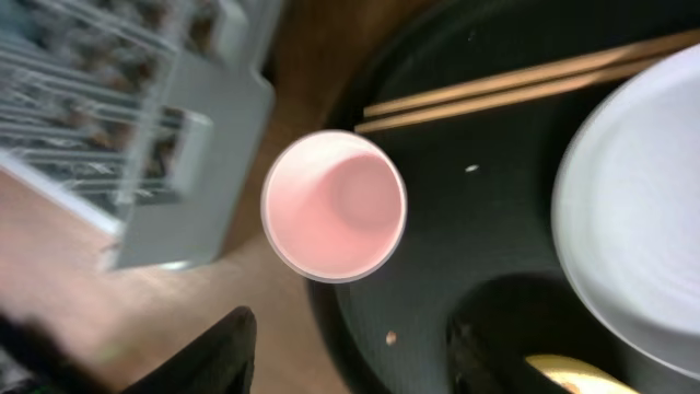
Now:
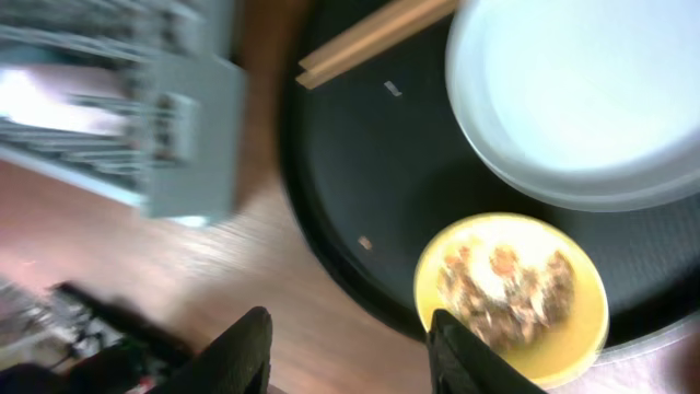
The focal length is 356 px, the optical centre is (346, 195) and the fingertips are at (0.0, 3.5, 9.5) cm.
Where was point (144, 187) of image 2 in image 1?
[121, 210]
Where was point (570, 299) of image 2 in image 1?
out of view
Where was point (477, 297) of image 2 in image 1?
out of view
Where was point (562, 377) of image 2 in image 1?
out of view
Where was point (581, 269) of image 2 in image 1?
out of view
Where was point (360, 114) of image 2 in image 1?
[424, 186]
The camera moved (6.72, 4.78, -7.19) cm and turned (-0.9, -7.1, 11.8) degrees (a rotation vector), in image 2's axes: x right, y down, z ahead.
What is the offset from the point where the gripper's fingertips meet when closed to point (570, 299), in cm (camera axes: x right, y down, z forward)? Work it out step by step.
In image 1: out of view, so can't triangulate
Depth ~ 25.2 cm
Right of the camera = (x - centre x) * depth / focal length = (570 - 346) * 25.2 / 356 = 15.9 cm
Down from the camera = (y - centre y) * depth / focal length = (299 - 195) * 25.2 / 356 = 7.4 cm
From the fingertips = (right, down, depth) - fingertips = (15.9, 7.4, 25.2) - (0.0, 3.5, 9.5) = (15.9, 3.9, 15.7) cm
If I closed now, would that point be between the fingertips? no
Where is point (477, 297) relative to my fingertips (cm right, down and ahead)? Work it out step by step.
In image 1: out of view, so can't triangulate
Depth ~ 27.7 cm
Right of the camera = (x - centre x) * depth / focal length = (477 - 346) * 27.7 / 356 = 10.2 cm
Down from the camera = (y - centre y) * depth / focal length = (297 - 195) * 27.7 / 356 = 7.9 cm
From the fingertips = (right, down, depth) - fingertips = (10.2, 7.9, 27.7) - (0.0, 3.5, 9.5) = (10.2, 4.4, 18.2) cm
If I closed now, would that point be between the fingertips? no
